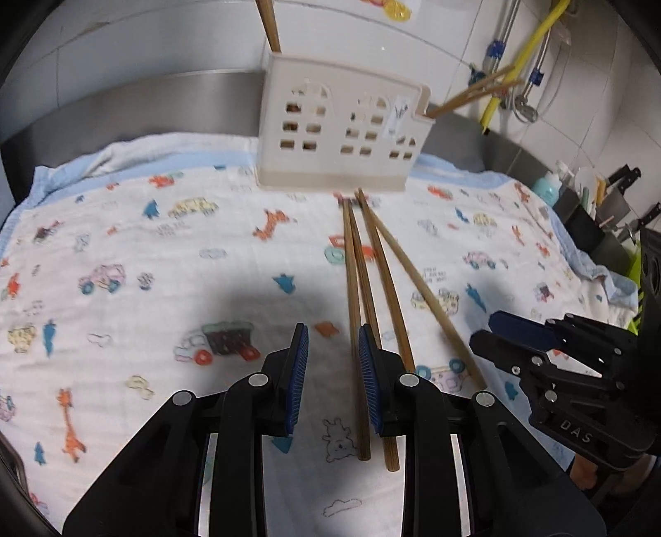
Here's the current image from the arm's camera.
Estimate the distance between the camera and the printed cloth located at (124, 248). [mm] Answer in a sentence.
In camera coordinates, the printed cloth located at (124, 248) has a depth of 162 mm.
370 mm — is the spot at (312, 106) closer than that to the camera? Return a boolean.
true
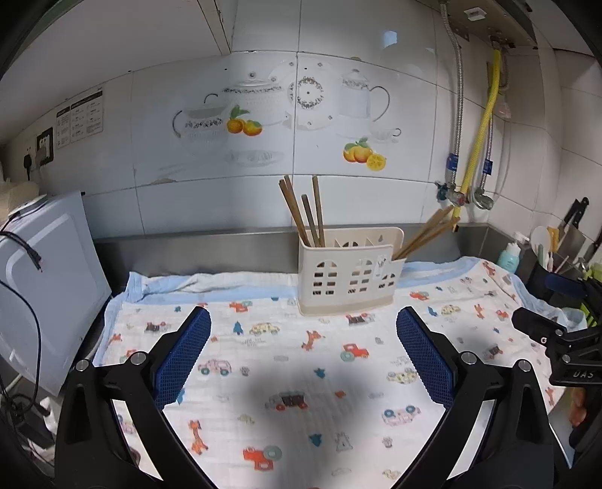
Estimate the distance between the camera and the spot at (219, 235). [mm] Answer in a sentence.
In camera coordinates, the spot at (219, 235) has a depth of 434 mm.
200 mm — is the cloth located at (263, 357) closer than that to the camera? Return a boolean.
false
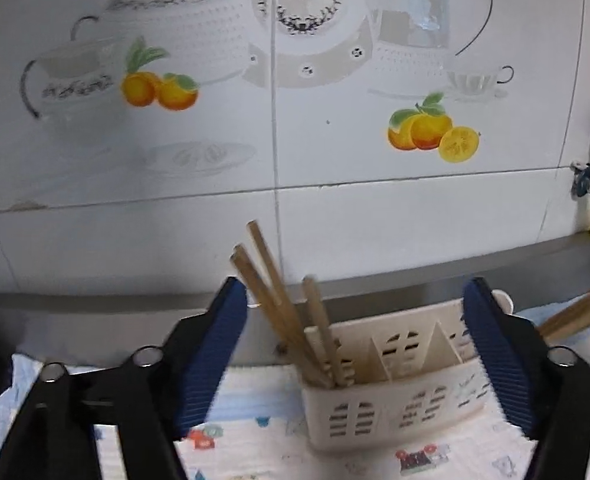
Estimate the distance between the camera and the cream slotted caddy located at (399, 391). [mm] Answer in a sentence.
In camera coordinates, the cream slotted caddy located at (399, 391) has a depth of 248 mm.
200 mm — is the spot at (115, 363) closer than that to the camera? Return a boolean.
false
